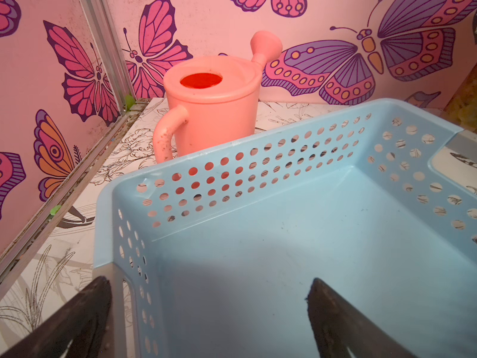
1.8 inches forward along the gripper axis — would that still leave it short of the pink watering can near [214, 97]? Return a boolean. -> True
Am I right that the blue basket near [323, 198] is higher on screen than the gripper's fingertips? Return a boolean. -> True
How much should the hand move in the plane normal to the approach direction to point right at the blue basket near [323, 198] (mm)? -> Right 132 millimetres and down 39 millimetres
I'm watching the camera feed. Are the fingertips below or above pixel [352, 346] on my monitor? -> Above
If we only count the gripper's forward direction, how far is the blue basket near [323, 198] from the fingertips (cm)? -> Approx. 13.3 centimetres
